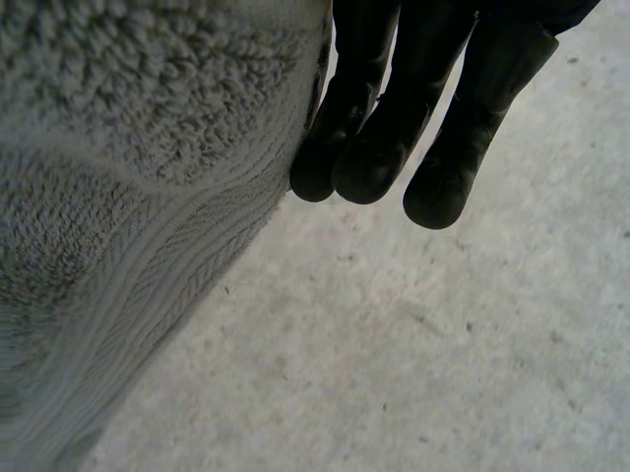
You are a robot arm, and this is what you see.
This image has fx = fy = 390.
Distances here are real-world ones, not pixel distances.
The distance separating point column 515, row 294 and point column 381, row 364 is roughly 8.1 inches.
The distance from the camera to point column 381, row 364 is 19.9 inches.
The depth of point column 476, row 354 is 19.7 inches.
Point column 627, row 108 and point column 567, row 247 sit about 10.6 inches from each other.
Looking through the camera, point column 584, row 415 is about 18.3 inches away.
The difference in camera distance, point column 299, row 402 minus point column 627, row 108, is -4.4 inches.
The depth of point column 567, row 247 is 21.2 inches.
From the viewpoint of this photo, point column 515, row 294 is 20.5 inches away.
